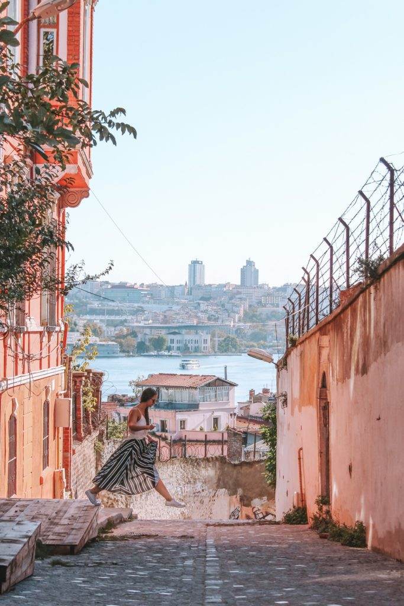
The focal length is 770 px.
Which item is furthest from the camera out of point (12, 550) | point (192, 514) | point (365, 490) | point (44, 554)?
point (192, 514)

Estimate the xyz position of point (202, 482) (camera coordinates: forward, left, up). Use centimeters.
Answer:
(3319, -3, -769)

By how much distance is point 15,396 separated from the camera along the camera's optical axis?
44.7ft

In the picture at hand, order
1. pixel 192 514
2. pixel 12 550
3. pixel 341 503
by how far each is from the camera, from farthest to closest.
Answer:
pixel 192 514 → pixel 341 503 → pixel 12 550

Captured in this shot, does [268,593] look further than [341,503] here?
No

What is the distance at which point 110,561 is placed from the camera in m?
7.36

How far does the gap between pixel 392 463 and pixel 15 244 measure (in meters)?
4.50

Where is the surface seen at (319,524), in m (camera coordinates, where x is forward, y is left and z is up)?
(12.73, -1.94, -3.65)

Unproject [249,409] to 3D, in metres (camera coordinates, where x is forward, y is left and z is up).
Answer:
(65.50, -4.06, -9.00)

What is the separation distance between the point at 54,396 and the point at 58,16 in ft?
27.5

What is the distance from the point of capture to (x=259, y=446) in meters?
50.8

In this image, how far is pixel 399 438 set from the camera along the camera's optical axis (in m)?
7.78

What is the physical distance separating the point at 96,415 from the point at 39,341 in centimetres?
1037

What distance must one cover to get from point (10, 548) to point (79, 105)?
3.47 meters

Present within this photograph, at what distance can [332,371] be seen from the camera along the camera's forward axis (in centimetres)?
1266

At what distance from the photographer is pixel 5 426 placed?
42.2ft

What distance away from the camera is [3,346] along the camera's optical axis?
12656 mm

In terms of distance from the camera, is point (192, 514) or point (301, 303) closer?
point (301, 303)

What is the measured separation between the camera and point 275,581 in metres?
6.35

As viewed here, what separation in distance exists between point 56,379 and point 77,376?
166 inches

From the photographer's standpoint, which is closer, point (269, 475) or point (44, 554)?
point (44, 554)

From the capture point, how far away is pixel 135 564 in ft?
23.9

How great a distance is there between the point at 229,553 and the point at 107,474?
2.52 m
